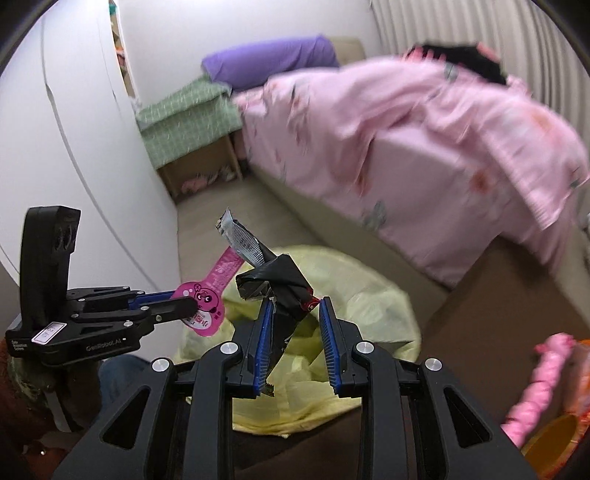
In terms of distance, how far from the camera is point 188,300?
0.171 m

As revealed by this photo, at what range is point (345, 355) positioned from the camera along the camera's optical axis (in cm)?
7.4

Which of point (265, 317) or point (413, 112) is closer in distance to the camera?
point (265, 317)

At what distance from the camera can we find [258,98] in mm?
1181

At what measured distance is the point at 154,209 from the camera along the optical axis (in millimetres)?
1035

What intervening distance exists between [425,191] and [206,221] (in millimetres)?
1289

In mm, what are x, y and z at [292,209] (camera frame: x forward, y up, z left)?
(1181, 202, 16)

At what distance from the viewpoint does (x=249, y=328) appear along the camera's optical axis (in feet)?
0.297

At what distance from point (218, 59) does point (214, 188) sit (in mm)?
1091

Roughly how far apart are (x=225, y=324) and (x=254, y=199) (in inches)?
49.28

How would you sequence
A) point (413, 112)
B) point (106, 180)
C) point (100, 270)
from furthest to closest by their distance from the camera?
point (106, 180) → point (100, 270) → point (413, 112)

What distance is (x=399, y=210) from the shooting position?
0.440 m

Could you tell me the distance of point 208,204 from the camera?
1.527 metres

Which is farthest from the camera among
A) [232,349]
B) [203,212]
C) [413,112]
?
[203,212]

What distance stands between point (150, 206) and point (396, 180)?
3.587 ft

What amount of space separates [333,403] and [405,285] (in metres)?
0.458

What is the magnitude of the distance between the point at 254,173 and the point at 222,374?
1.645 m

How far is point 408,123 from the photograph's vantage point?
1.219ft

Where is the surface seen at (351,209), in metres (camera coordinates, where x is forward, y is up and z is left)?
(0.619, 0.109, -0.156)

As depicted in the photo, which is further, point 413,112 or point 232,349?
point 413,112

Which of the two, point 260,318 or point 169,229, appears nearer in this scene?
point 260,318

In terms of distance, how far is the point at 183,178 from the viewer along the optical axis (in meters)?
1.699

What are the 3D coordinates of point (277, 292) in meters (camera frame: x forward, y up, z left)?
(0.115, -0.022, 0.009)
